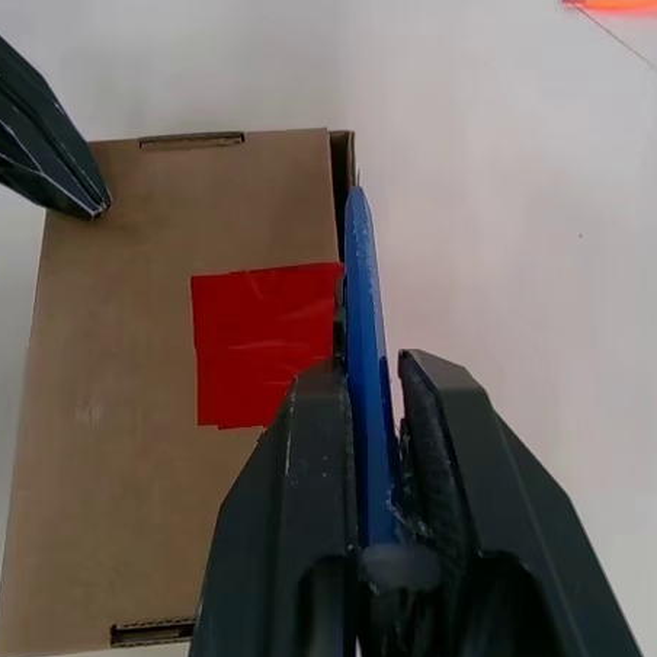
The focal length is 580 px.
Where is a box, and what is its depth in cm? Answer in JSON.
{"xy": [121, 481], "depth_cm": 12.7}
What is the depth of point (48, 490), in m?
0.126
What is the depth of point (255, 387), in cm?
13.8
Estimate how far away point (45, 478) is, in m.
0.127
